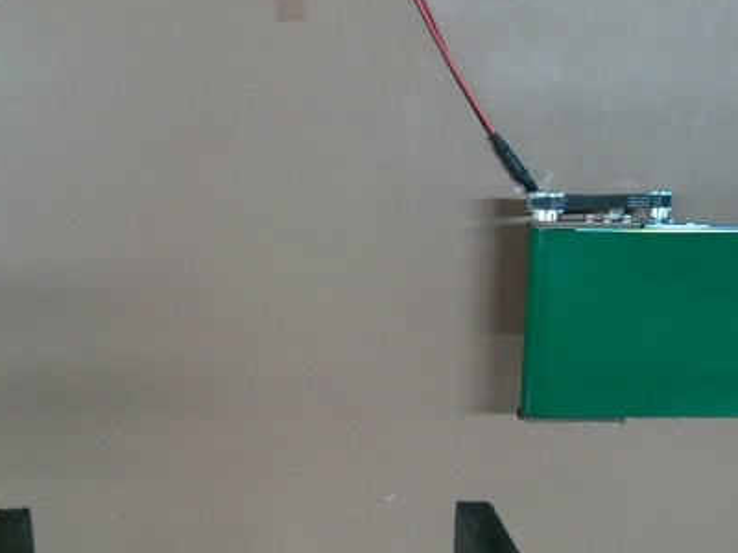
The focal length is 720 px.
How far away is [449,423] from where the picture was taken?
0.649m

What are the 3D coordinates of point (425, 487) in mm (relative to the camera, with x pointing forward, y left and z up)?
(658, -49, -190)

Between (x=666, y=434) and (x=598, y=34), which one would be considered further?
(x=666, y=434)

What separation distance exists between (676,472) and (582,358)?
0.190 m

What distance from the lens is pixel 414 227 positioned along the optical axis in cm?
61.4

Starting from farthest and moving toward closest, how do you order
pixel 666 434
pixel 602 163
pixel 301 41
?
pixel 666 434 → pixel 602 163 → pixel 301 41

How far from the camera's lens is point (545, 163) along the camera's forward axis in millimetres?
614

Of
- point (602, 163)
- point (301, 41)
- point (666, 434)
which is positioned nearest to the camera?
point (301, 41)

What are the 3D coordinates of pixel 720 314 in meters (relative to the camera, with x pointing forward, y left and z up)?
(0.579, -0.268, -0.028)

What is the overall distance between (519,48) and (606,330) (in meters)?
0.237

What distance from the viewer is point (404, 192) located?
607 mm

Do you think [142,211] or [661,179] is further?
[661,179]

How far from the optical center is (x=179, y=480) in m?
0.634

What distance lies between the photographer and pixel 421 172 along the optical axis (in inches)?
23.84

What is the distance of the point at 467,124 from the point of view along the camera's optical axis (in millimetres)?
602

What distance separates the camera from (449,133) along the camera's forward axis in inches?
23.70

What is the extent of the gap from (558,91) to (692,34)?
11.8cm

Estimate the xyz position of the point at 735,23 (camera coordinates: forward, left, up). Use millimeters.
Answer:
(609, -299, 209)

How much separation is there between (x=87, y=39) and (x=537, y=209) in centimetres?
38.4

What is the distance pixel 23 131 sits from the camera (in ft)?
1.854

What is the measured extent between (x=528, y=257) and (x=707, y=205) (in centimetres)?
18.3

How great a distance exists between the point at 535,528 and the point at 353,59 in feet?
1.470

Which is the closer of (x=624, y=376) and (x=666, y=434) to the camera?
(x=624, y=376)
